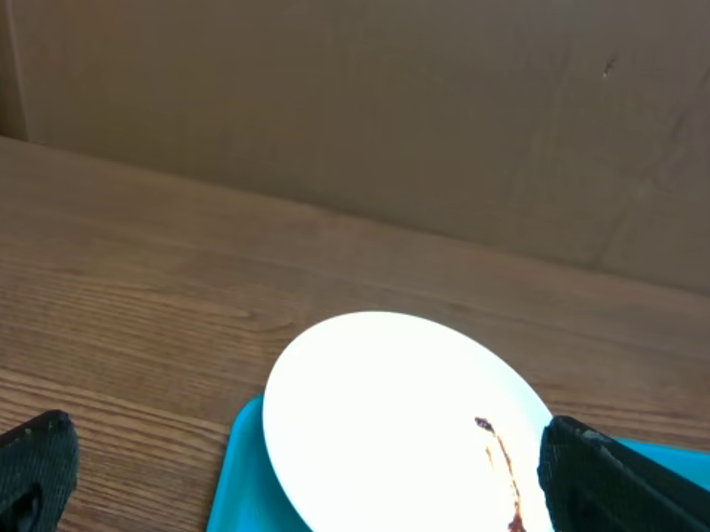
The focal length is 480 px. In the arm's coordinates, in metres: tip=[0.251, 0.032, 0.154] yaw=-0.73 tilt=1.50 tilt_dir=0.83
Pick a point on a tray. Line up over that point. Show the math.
Tray: at (253, 509)
Where the gripper would land: below the picture
Offset right in the picture ≈ 0.002 m
Offset up in the picture ≈ 0.088 m
Picture right, in the arm's axes = (cos(yaw), sin(yaw)) = (cos(-0.73), sin(-0.73)) = (0.745, -0.667)
Picture up, in the arm's axes = (-sin(yaw), cos(yaw)) = (0.667, 0.745)
Move = offset right × picture right + offset up × picture up = 0.002 × (0.745, -0.667) + 0.088 × (0.667, 0.745) = (0.060, 0.064) m
New position = tip + move = (0.251, 0.032) + (0.060, 0.064) = (0.311, 0.096) m
Distance to move = √(0.060² + 0.064²) = 0.088 m
Lined up already (within 0.02 m)? 0.088 ≥ 0.02, so no
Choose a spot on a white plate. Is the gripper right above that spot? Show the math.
White plate: at (391, 464)
Where the gripper would land: below the picture
Offset right in the picture ≈ 0.080 m
Offset up in the picture ≈ 0.122 m
Picture right, in the arm's axes = (cos(yaw), sin(yaw)) = (cos(-0.73), sin(-0.73)) = (0.745, -0.667)
Picture up, in the arm's axes = (-sin(yaw), cos(yaw)) = (0.667, 0.745)
Move = offset right × picture right + offset up × picture up = 0.080 × (0.745, -0.667) + 0.122 × (0.667, 0.745) = (0.141, 0.038) m
New position = tip + move = (0.251, 0.032) + (0.141, 0.038) = (0.392, 0.070) m
Distance to move = √(0.141² + 0.038²) = 0.146 m
Lined up (within 0.02 m)? 0.146 ≥ 0.02, so no
